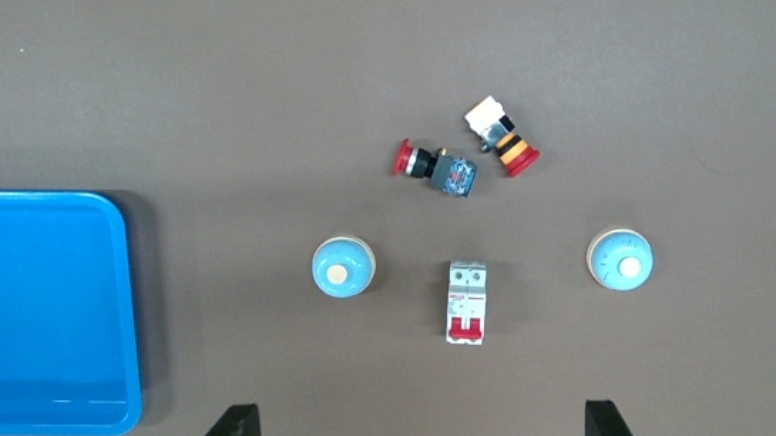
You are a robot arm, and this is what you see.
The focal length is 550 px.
point-to-point distance the circuit breaker located at (466, 302)–the outer bell located at (620, 260) = 0.16 m.
the outer bell grasp width = 0.06 m.
the circuit breaker size along longest axis = 0.08 m.
width of the circuit breaker = 0.04 m.
